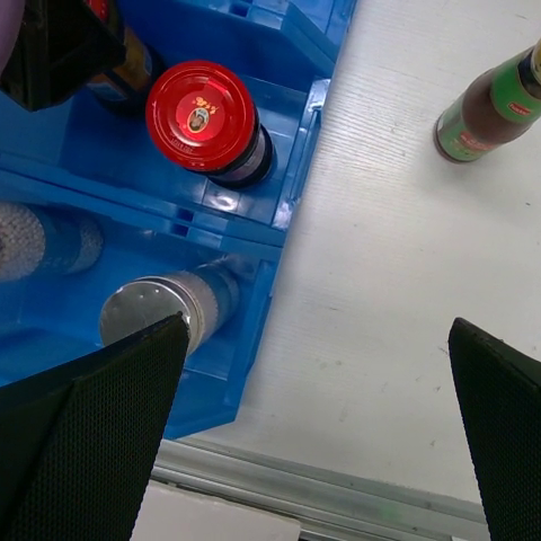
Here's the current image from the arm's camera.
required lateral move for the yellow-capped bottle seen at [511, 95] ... right
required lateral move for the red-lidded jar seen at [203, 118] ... left
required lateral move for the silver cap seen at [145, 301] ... left
